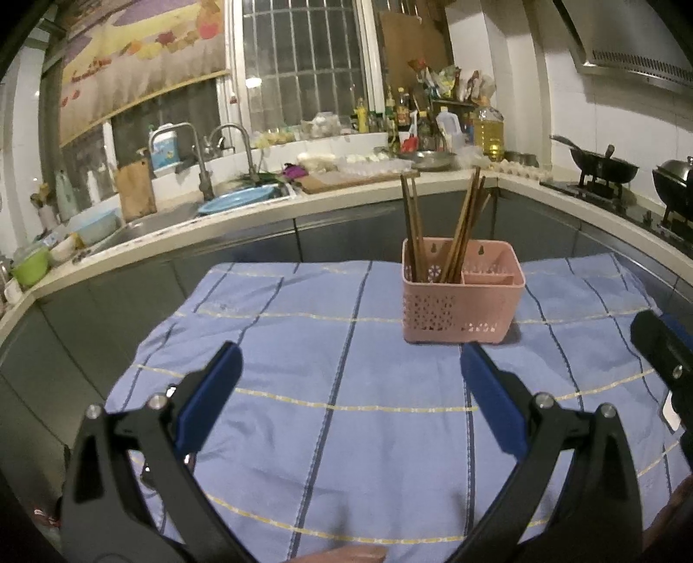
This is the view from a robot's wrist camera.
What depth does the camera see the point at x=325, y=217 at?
74.5 centimetres
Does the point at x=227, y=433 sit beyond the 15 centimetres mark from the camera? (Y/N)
Y
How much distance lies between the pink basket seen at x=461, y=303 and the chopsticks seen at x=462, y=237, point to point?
9.7 centimetres
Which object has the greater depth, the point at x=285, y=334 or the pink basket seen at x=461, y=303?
The point at x=285, y=334
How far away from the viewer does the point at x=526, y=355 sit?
31.1 centimetres
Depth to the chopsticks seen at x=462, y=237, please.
35.0 centimetres
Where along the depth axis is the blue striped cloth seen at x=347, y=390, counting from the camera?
30.9 centimetres
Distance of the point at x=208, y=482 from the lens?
19.2 centimetres
